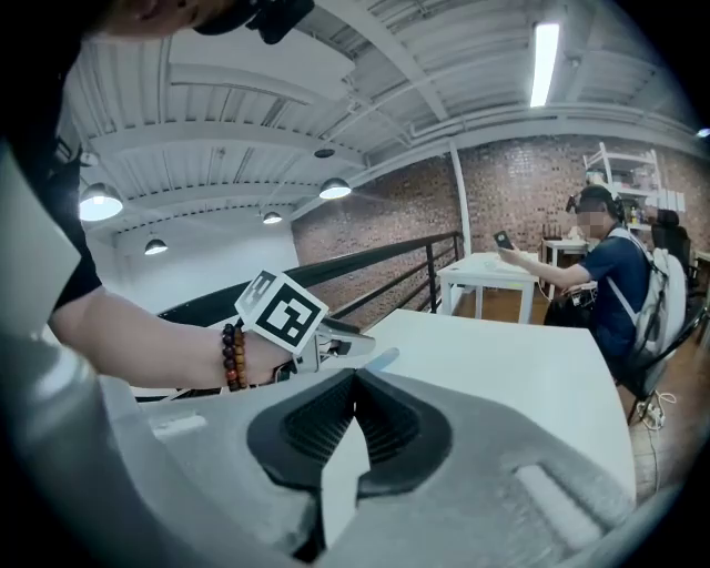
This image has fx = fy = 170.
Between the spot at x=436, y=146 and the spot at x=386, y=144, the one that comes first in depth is the spot at x=436, y=146.
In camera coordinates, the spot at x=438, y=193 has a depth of 2.5 m.
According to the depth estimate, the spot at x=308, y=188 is 3.9 m from the camera.
